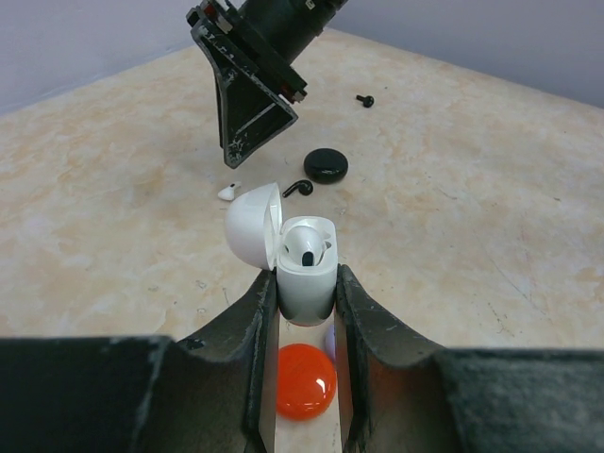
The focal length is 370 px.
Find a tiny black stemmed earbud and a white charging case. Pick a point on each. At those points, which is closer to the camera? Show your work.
Tiny black stemmed earbud: at (305, 186), depth ≈ 38.3 cm
White charging case: at (259, 240), depth ≈ 11.3 cm
Compare the depths: 11.3 < 38.3
Closer to the camera: white charging case
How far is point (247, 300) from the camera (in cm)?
10.1
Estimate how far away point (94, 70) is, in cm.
54.5
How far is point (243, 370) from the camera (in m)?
0.065
